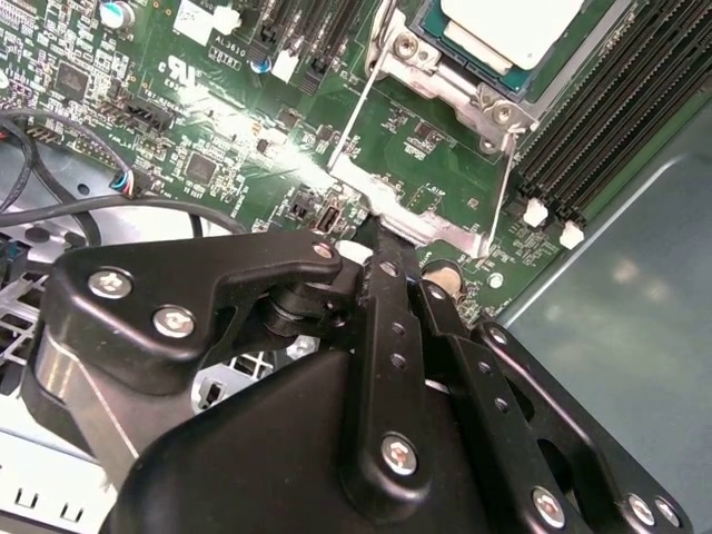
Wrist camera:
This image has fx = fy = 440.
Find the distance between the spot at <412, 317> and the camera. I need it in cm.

10.1 cm

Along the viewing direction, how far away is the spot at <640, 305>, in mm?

210 mm

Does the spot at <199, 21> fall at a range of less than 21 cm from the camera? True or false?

true

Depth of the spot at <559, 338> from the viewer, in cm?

22.2 cm

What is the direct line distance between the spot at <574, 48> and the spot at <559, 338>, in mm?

134 mm

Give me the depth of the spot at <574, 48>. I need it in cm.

16.2 cm

